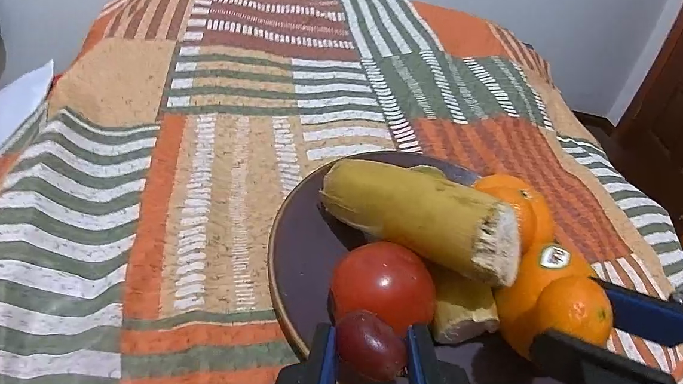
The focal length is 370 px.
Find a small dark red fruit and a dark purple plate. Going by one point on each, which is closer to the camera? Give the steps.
Small dark red fruit: at (368, 346), depth ≈ 11.2 cm
Dark purple plate: at (308, 240), depth ≈ 19.0 cm
Depths: 11.2 < 19.0
Closer to the camera: small dark red fruit
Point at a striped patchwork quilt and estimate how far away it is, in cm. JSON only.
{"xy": [82, 294], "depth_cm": 14.7}
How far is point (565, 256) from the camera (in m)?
0.164
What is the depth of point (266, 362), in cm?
15.3
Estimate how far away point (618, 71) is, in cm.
158.3
